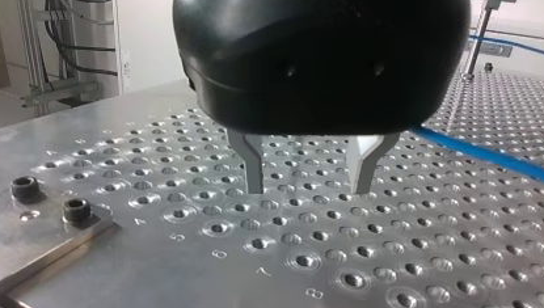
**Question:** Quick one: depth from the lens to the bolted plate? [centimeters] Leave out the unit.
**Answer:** 15.0

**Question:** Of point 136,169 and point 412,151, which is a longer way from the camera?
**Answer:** point 412,151

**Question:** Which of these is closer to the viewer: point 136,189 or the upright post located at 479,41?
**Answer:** point 136,189

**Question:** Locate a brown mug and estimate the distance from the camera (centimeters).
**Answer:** not found

